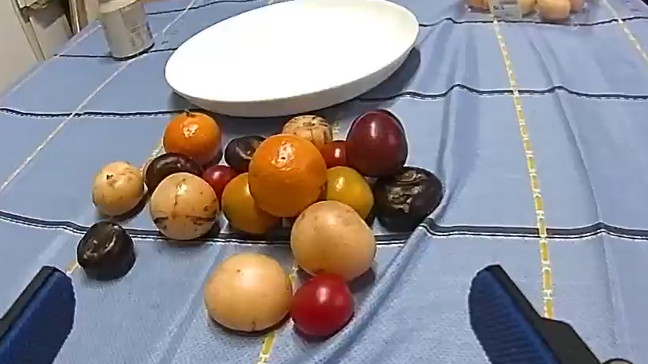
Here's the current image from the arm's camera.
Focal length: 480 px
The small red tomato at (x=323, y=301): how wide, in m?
0.032 m.
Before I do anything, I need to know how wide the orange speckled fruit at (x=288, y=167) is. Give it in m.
0.043 m.
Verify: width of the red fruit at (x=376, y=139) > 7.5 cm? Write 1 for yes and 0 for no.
0
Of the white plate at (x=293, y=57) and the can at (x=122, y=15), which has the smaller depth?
The white plate.
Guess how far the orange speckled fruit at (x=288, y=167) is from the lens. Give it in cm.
26.4 cm.
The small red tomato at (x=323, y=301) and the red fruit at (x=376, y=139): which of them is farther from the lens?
The red fruit.
